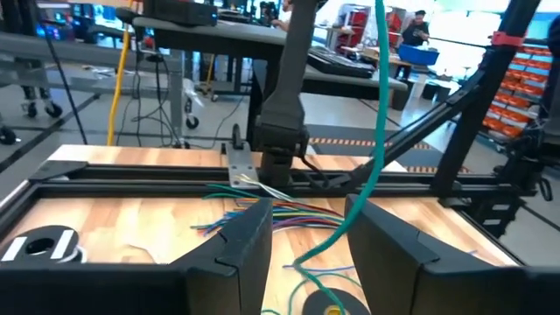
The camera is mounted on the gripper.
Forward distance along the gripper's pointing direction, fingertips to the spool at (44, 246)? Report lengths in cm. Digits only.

15.8

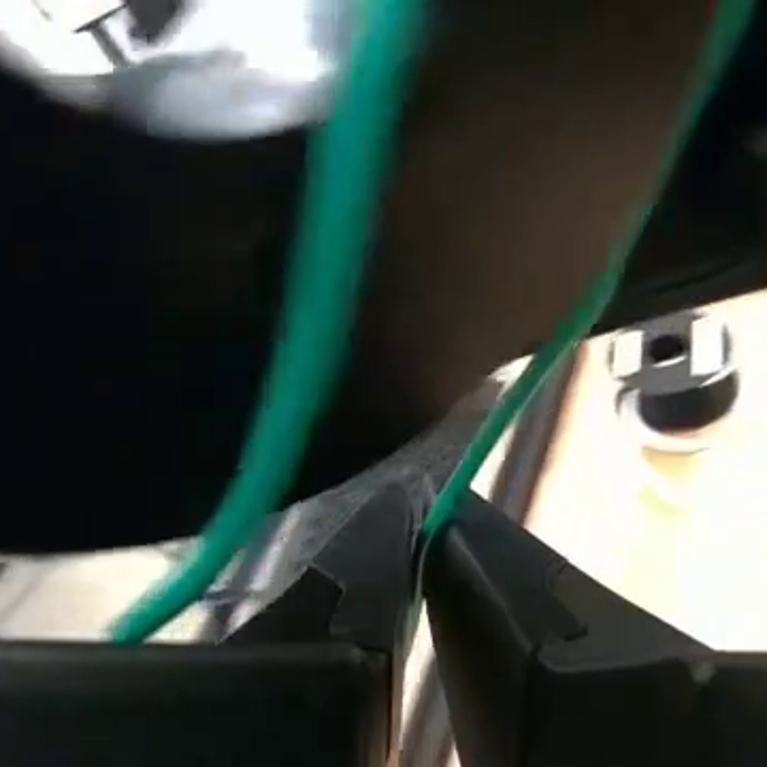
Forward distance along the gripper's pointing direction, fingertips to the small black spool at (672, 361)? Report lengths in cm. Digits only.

26.5

